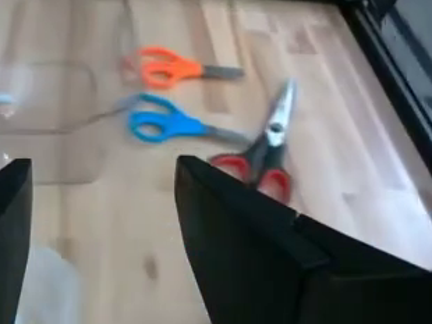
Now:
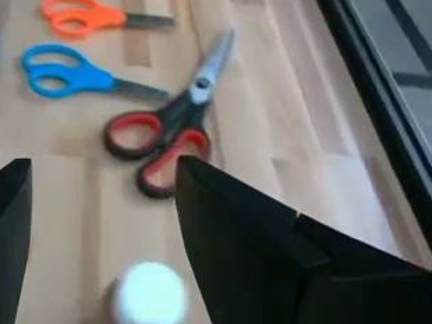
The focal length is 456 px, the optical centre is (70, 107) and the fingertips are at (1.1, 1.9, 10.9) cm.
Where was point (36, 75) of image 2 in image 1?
[137, 123]
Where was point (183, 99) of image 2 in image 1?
[262, 142]
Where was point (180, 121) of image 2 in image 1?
[263, 162]
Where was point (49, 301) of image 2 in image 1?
[177, 319]
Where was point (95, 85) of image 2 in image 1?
[187, 131]
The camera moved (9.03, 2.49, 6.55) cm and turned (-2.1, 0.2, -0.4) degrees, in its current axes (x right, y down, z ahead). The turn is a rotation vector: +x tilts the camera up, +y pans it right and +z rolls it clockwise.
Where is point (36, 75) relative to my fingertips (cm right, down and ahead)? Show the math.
Same point in image 1: (137, 123)
Lens distortion: small
With the camera's turn undone = (137, 123) rotated by (2.1, -0.2, 0.4) degrees = (135, 107)
Parallax in x = 135 − 36 = 99 px
Pixels from centre = 135 − 70 = 65 px
Depth = (focal length × move right − pixels from centre × move ahead) ÷ parallax = (456 × 9.03 − 65 × 6.55) ÷ 99 = (4117.68 − 425.75) ÷ 99 = 3691.93 ÷ 99 = 37.3 cm
Right of the camera = (x − centre x) × depth ÷ focal length = (36 − 70) × 37.3 ÷ 456 = -2.8 cm
Down from the camera = (y − centre y) × depth ÷ focal length = (75 − 107) × 37.3 ÷ 456 = -2.6 cm
Offset = (right, down, depth) − fingertips = (-2.8, -2.6, 37.3) − (1.1, 1.9, 10.9) = (-3.9, -4.5, 26.4) cm
Is that point where the fingertips would close? no
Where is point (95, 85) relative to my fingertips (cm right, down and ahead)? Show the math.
Same point in image 1: (187, 131)
Lens distortion: small
With the camera's turn undone = (187, 131) rotated by (2.1, -0.2, 0.4) degrees = (185, 115)
Parallax in x = 185 − 95 = 90 px
Pixels from centre = 185 − 70 = 115 px
Depth = (focal length × move right − pixels from centre × move ahead) ÷ parallax = (456 × 9.03 − 115 × 6.55) ÷ 90 = (4117.68 − 753.25) ÷ 90 = 3364.43 ÷ 90 = 37.4 cm
Right of the camera = (x − centre x) × depth ÷ focal length = (95 − 70) × 37.4 ÷ 456 = 2.1 cm
Down from the camera = (y − centre y) × depth ÷ focal length = (85 − 107) × 37.4 ÷ 456 = -1.8 cm
Offset = (right, down, depth) − fingertips = (2.1, -1.8, 37.4) − (1.1, 1.9, 10.9) = (1.0, -3.7, 26.5) cm
Is that point where the fingertips would close? no
